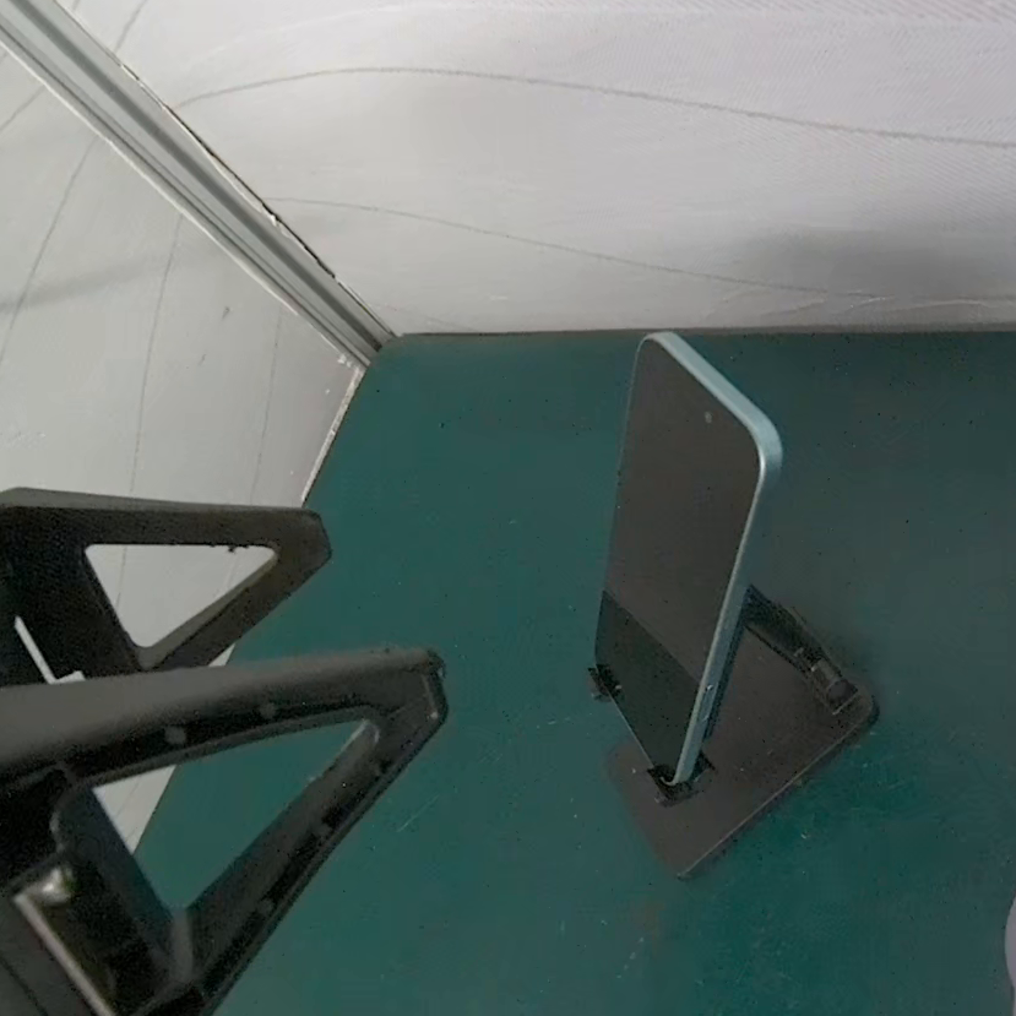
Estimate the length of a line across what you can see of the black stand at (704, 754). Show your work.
Real span: about 11.3 cm
Opposite edges: (634, 819), (821, 646)
Apparent span = sqrt((821 - 634)^2 + (819 - 646)^2) = 255 px
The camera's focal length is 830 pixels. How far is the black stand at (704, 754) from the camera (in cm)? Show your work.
Distance = focal length * real span / apparent span = 830 * 11.3 / 255 = 36.8 cm
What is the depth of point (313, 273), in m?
0.660
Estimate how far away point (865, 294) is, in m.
0.424
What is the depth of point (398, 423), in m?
0.642
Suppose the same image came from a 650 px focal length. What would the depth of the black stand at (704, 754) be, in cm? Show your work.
Distance = focal length * real span / apparent span = 650 * 11.3 / 255 = 28.8 cm
